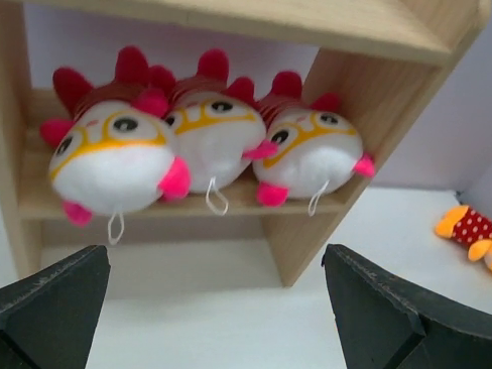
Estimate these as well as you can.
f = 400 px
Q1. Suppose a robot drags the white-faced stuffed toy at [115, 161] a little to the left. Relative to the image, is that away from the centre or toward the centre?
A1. away from the centre

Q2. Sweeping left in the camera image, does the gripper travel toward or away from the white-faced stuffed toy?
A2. toward

